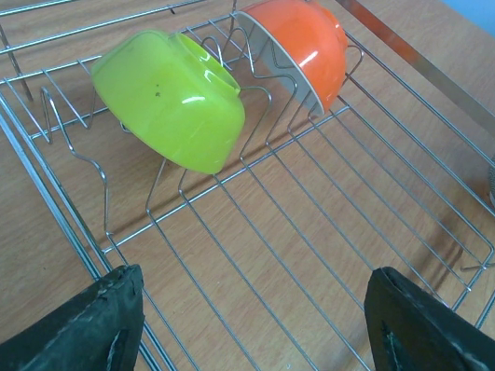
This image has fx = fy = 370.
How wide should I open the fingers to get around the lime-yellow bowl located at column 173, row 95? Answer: 9.8 centimeters
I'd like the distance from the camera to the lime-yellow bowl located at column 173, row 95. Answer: 21.4 centimeters
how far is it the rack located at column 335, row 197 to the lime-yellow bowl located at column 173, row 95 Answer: 19.8 centimeters
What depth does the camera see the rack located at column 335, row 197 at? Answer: 34.8 centimeters
